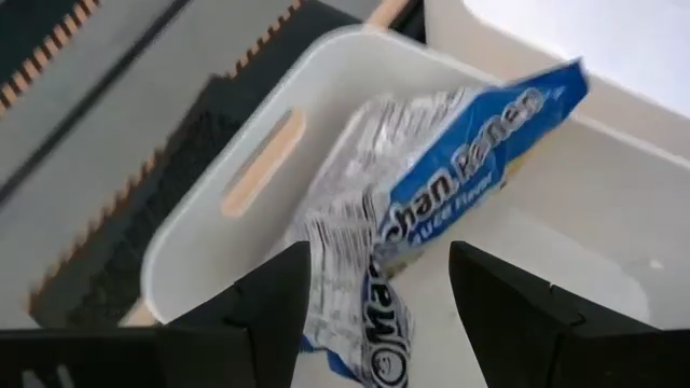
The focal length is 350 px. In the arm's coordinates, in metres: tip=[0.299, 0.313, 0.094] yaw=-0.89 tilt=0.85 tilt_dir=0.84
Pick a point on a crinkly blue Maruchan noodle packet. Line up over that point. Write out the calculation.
Crinkly blue Maruchan noodle packet: at (432, 205)
Where the gripper would land: (381, 260)
Error right in the picture ≈ 0.018 m
Error up in the picture ≈ 0.021 m
Picture right, in the arm's axes = (cos(yaw), sin(yaw)) = (cos(-0.89), sin(-0.89)) = (0.629, -0.777)
Picture up, in the arm's axes = (-sin(yaw), cos(yaw)) = (0.777, 0.629)
Move = error right × picture right + error up × picture up = 0.018 × (0.629, -0.777) + 0.021 × (0.777, 0.629) = (0.028, -0.001) m
Goal = tip + move = (0.299, 0.313) + (0.028, -0.001) = (0.327, 0.312) m
Distance to move = √(0.028² + (-0.001)²) = 0.028 m
Already lined up (within 0.02 m)? 0.028 ≥ 0.02, so no
